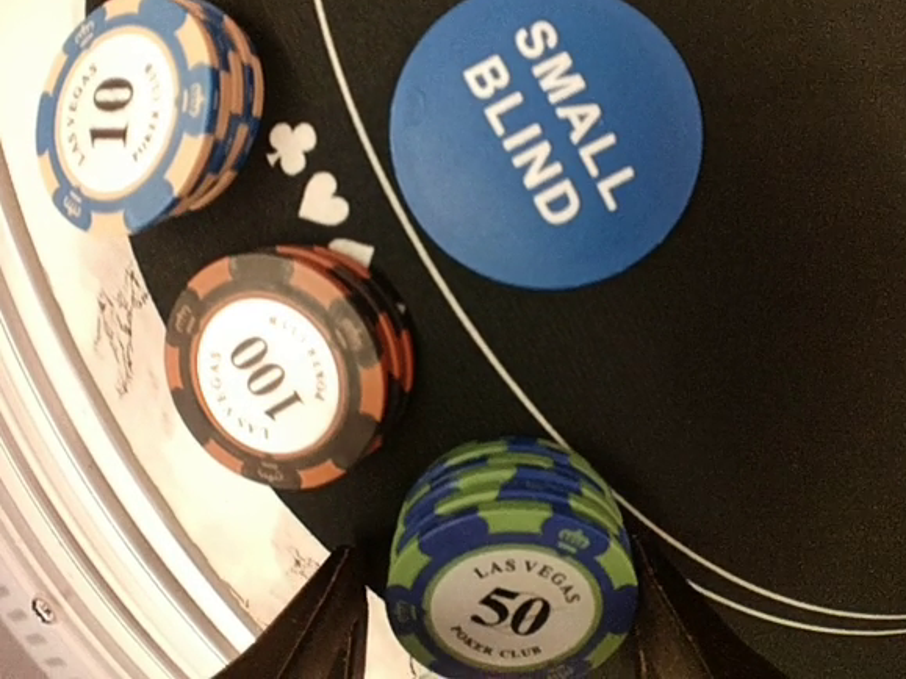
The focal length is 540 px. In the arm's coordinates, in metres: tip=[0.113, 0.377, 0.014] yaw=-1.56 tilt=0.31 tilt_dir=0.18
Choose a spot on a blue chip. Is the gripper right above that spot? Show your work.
Blue chip: pixel (548, 114)
Going straight down, the gripper lands at: (493, 572)
Error right in the image: about 0.009 m
Error up in the image: about 0.081 m
Image right, in the arm's axes = (cos(yaw), sin(yaw)) = (cos(-1.56), sin(-1.56)) = (0.011, -1.000)
Image up, in the arm's axes = (-sin(yaw), cos(yaw)) = (1.000, 0.011)
Move = error right * image right + error up * image up = 0.009 * (0.011, -1.000) + 0.081 * (1.000, 0.011) = (0.081, -0.008) m
New position = tip + move = (0.113, 0.377) + (0.081, -0.008) = (0.194, 0.369) m
Distance to move = sqrt(0.081^2 + (-0.008)^2) = 0.081 m
Lined up (within 0.02 m)? 0.081 >= 0.02, so no
